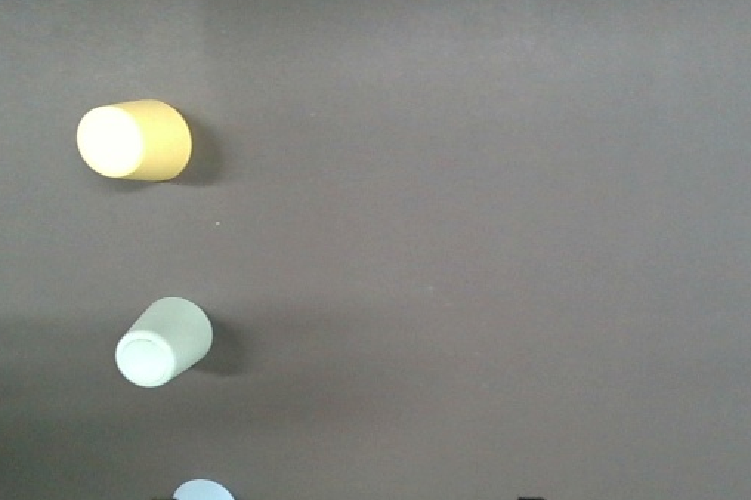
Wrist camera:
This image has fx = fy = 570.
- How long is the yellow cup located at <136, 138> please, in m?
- Approx. 0.103 metres
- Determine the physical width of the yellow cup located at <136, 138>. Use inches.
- Approx. 2.7 inches
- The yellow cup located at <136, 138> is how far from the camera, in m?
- Approx. 0.470 metres
